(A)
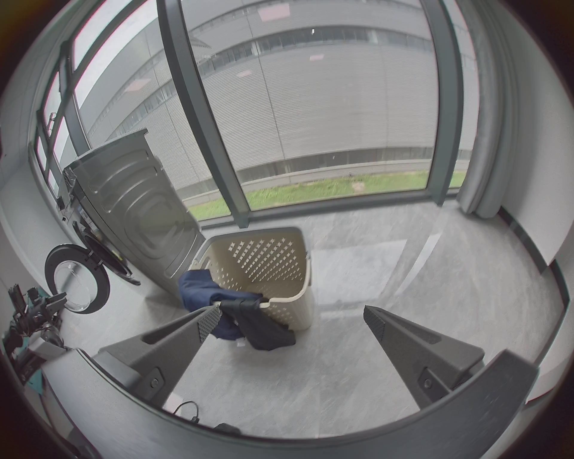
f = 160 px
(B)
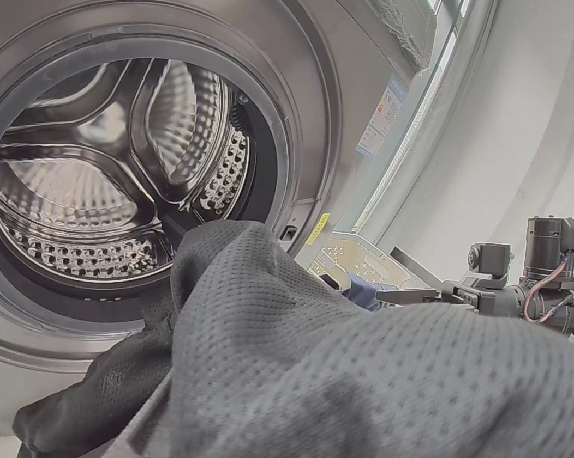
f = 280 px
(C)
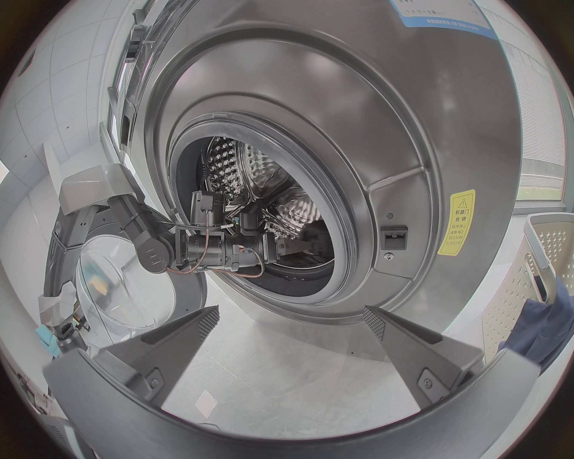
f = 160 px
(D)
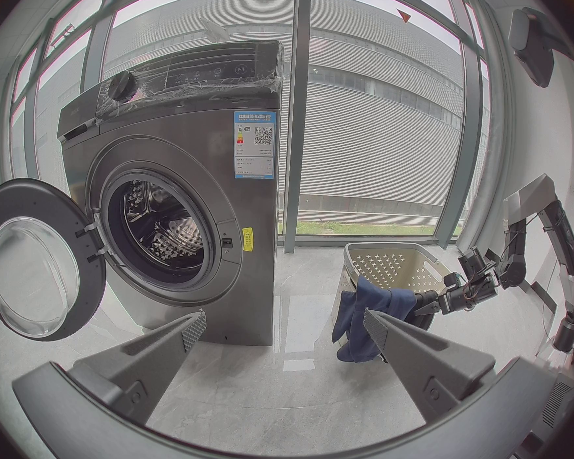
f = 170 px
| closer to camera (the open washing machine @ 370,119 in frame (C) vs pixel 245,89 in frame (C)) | The open washing machine @ 370,119 in frame (C). |
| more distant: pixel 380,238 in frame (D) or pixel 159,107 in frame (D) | Pixel 380,238 in frame (D). |
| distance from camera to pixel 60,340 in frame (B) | 0.238 m. |
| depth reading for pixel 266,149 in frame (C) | 0.116 m. |
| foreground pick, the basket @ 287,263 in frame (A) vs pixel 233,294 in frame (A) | Pixel 233,294 in frame (A). |
